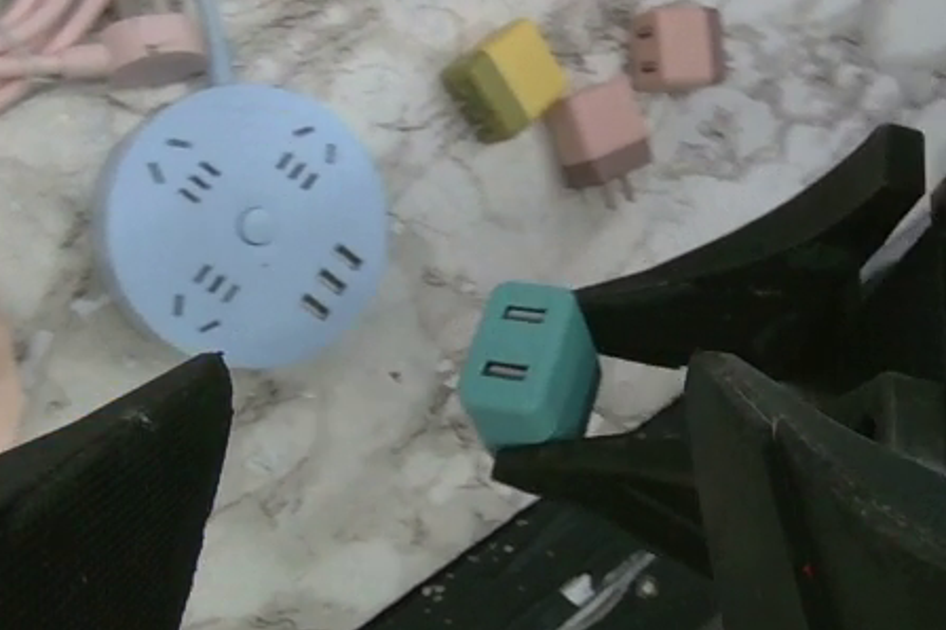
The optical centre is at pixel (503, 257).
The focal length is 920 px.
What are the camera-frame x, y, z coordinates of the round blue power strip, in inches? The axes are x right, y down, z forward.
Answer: [-3.9, -0.7, 13.5]
